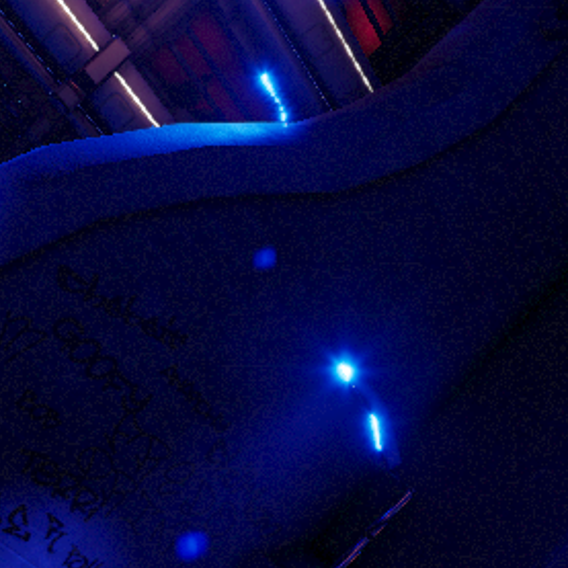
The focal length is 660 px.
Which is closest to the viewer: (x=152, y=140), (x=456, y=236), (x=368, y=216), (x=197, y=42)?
(x=152, y=140)

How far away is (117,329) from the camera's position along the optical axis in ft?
24.9

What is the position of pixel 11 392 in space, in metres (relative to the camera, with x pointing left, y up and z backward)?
(3.09, -1.24, -7.07)

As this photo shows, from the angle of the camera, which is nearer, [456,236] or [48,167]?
[48,167]

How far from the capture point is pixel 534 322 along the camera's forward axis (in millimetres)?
10462

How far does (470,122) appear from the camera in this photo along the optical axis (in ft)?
30.0

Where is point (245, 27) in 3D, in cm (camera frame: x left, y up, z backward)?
(99, 575, -1619)

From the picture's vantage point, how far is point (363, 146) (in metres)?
8.42

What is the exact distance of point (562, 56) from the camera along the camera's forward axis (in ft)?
33.3

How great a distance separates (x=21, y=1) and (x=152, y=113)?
3.11 meters

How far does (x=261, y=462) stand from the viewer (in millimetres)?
8801

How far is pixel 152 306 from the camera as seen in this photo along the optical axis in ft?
25.4

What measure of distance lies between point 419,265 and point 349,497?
3.56 meters

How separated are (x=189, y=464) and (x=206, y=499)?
602 millimetres

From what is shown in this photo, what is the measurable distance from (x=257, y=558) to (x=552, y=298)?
6065 mm

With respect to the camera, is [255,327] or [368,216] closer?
[255,327]

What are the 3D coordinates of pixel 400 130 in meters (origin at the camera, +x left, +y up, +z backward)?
(-1.40, 1.81, -8.64)

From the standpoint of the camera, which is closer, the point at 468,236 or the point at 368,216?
the point at 368,216

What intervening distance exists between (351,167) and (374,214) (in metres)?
0.91

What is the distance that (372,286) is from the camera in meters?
9.22

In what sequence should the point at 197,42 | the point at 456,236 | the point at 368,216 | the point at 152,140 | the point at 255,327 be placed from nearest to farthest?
the point at 152,140
the point at 255,327
the point at 368,216
the point at 456,236
the point at 197,42

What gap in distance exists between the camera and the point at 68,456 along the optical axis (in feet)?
24.6

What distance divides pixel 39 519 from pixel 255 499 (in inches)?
115
